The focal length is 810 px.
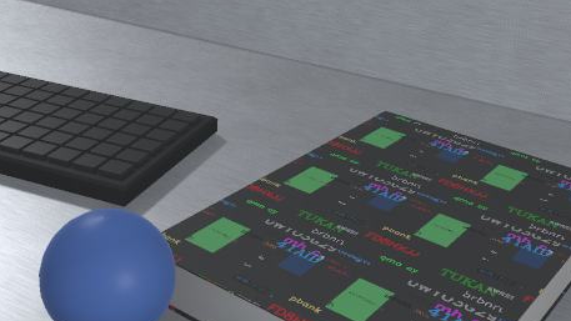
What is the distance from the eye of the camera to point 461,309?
37.7 centimetres

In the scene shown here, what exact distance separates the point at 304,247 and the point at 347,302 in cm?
4.9

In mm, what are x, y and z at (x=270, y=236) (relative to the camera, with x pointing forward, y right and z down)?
(422, -8, 39)

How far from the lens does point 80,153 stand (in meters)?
0.521

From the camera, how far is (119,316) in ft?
1.147

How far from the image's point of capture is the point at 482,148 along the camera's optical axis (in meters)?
0.543

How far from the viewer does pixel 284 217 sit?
1.446ft

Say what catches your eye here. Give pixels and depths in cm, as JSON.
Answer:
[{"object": "ball", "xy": [108, 276], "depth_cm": 34.5}, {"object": "book", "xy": [394, 266], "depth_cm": 40.5}]

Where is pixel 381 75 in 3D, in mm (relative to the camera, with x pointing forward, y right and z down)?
(818, 96, -86)

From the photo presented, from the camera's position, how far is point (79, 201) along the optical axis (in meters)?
0.499

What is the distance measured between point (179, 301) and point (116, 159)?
0.146m

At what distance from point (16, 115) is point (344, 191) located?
0.251 metres

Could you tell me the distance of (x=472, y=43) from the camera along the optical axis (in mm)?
763

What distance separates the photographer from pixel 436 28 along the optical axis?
77.4cm
